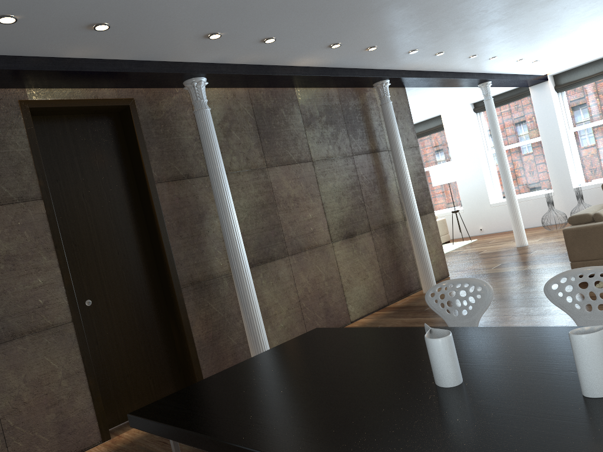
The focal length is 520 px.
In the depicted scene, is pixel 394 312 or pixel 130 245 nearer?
pixel 130 245

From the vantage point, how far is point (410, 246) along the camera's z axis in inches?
287

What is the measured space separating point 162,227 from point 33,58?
5.63 feet

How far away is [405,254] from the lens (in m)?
7.19

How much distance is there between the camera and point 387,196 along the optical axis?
7115mm

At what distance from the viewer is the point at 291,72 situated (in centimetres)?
562

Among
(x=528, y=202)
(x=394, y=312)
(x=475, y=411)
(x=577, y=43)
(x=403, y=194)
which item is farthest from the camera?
(x=528, y=202)

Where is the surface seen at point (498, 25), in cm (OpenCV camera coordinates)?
(226, -230, 599)

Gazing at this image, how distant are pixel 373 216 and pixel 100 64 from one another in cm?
387

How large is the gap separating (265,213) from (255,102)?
1250mm

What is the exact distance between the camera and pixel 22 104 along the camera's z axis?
13.6ft

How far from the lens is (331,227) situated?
6.29 metres

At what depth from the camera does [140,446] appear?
154 inches

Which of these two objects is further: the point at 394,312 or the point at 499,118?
the point at 499,118

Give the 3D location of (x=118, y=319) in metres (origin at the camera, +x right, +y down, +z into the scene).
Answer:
(-1.63, 0.84, 4.65)

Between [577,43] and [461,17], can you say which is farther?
[577,43]

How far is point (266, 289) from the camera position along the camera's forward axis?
5498 mm

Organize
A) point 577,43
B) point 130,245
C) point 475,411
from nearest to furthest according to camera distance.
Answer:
point 475,411 < point 130,245 < point 577,43

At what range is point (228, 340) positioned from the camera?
16.7ft

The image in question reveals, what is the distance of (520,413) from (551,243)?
803 cm

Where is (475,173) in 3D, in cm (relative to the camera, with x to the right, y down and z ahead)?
(398, -119, 1193)

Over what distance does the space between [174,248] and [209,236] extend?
41 cm

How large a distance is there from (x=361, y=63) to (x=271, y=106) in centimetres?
123
